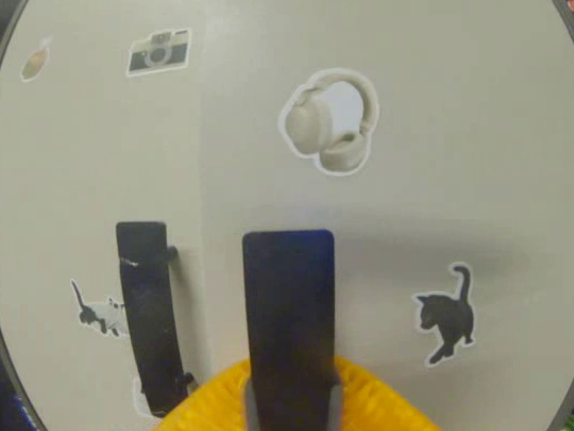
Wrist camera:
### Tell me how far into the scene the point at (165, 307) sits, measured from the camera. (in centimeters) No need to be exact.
20cm

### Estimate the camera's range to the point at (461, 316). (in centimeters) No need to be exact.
20cm

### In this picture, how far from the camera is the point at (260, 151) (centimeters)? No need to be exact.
20cm

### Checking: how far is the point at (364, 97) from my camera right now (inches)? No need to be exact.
8in

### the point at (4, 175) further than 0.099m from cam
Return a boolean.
true

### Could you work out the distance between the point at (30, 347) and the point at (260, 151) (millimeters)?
324mm

